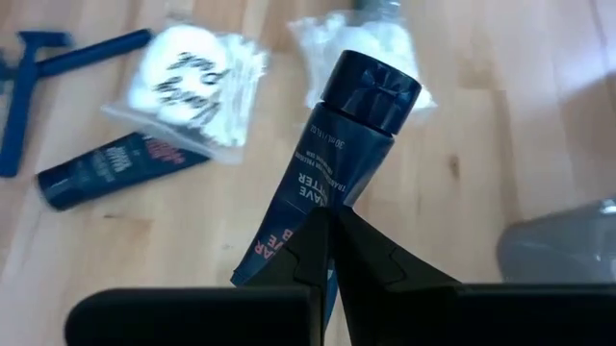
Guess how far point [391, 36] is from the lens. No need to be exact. Roughly 9 in.
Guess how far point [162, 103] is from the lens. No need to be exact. Roughly 8 in.
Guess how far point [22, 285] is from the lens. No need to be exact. Roughly 8 in.
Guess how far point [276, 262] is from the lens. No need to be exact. Roughly 3 in.
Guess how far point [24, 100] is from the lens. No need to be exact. Roughly 9 in.
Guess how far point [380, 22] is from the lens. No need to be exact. Roughly 9 in.
